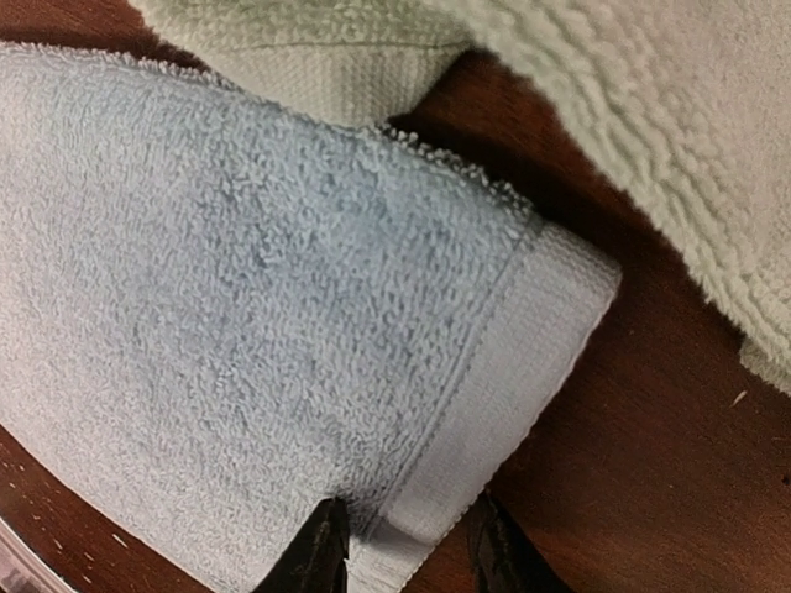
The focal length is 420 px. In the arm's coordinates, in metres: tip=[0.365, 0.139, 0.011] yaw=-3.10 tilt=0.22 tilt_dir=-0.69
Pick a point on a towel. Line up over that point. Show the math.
Towel: at (270, 311)
Spot straight below the gripper: (408, 518)
Error right in the picture ≈ -0.025 m
Error up in the picture ≈ 0.054 m
Picture right, in the arm's axes = (cos(yaw), sin(yaw)) = (cos(-3.10), sin(-3.10)) = (-0.999, -0.042)
Picture up, in the arm's axes = (-sin(yaw), cos(yaw)) = (0.042, -0.999)
Move = error right * picture right + error up * picture up = -0.025 * (-0.999, -0.042) + 0.054 * (0.042, -0.999) = (0.027, -0.053) m
New position = tip + move = (0.365, 0.139) + (0.027, -0.053) = (0.392, 0.086) m
Length of the move = sqrt(0.027^2 + (-0.053)^2) = 0.059 m
Lined up already (within 0.02 m)? 0.059 >= 0.02, so no
